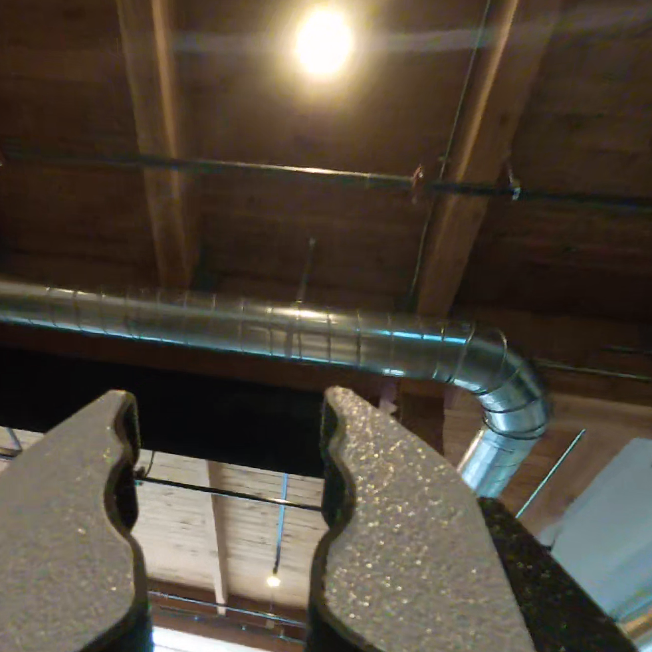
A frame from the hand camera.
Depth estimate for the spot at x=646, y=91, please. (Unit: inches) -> approx. 93.8 inches
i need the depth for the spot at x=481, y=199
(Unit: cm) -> approx. 234.5 centimetres
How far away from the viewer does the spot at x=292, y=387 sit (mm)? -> approx. 2813 millimetres
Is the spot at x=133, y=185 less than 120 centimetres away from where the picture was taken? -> nope
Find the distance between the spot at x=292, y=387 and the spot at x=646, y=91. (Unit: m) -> approx. 1.760 metres
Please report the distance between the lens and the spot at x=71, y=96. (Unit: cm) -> approx. 252.7 centimetres
